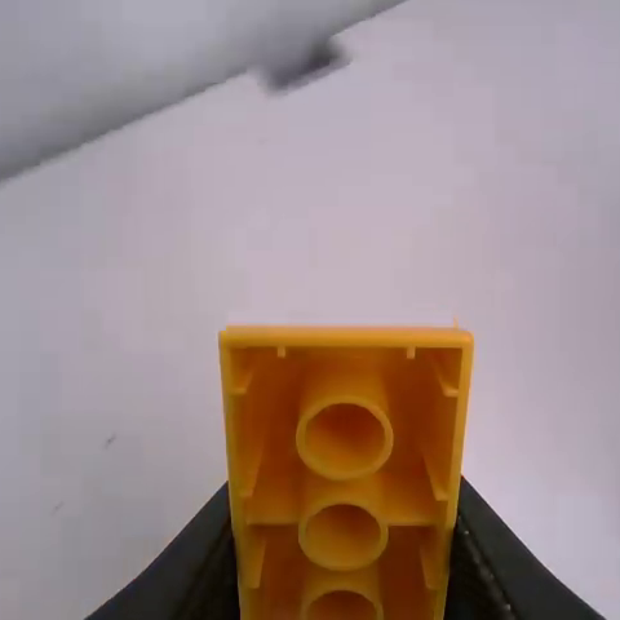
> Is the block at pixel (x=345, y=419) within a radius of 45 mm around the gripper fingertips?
Yes
